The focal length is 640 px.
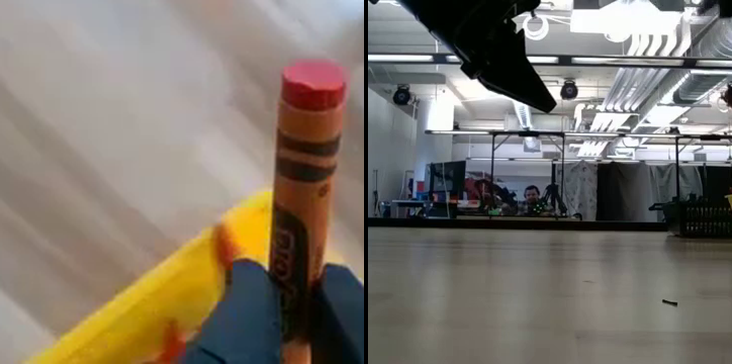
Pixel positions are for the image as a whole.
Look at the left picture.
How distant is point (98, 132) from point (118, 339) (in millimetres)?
97

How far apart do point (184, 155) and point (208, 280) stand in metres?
0.076

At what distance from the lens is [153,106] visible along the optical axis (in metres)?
0.256

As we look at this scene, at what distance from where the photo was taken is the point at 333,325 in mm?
80

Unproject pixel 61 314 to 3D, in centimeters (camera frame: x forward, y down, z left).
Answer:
(22.1, 4.5, 4.0)

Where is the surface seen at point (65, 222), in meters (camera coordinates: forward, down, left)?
(0.231, 0.014, 0.041)

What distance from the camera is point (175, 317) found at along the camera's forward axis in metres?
0.188

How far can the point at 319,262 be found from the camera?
0.317ft

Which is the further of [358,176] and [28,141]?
[358,176]

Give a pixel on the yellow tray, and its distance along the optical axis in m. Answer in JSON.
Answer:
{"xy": [120, 358], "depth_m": 0.179}

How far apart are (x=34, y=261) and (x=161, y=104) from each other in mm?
80

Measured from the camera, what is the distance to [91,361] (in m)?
0.168

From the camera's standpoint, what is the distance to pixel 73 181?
23.7 cm

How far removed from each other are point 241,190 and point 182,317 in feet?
0.265

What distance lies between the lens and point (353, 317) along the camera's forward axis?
0.264 ft

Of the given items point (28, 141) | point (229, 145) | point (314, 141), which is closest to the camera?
point (314, 141)

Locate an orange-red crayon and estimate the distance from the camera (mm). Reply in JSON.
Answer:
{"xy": [300, 184], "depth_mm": 90}

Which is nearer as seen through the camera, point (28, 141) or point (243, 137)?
point (28, 141)

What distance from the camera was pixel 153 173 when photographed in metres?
0.247
